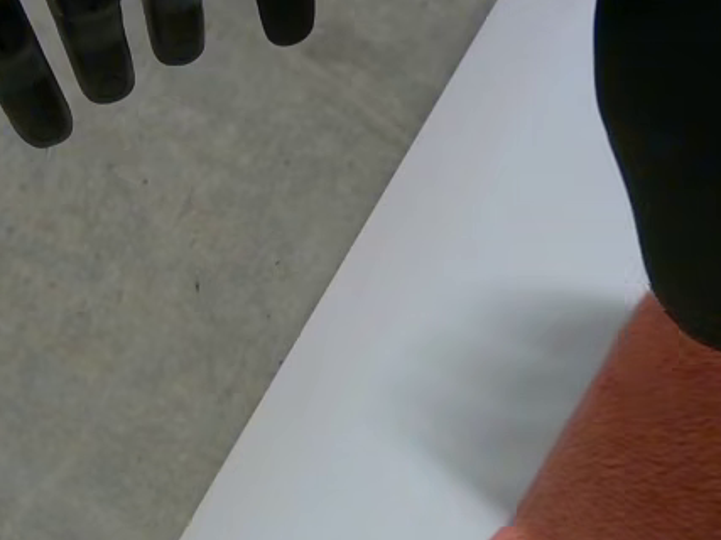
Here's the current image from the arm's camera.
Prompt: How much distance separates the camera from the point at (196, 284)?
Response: roughly 55.9 cm

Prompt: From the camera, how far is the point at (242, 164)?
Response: roughly 56.4 cm

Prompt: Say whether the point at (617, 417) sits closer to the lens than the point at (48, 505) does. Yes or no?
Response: yes

